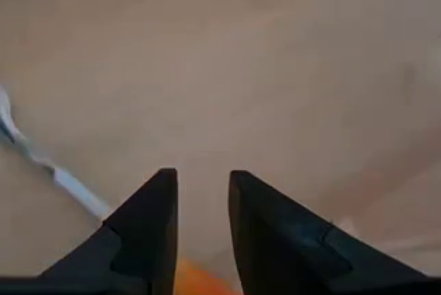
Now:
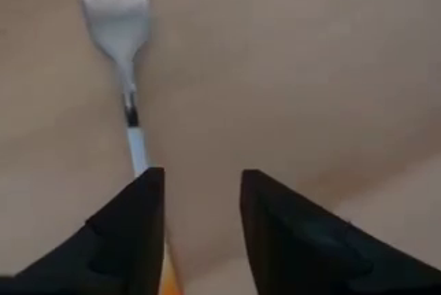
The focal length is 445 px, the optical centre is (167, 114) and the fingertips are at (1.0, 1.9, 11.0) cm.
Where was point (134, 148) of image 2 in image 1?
[72, 188]
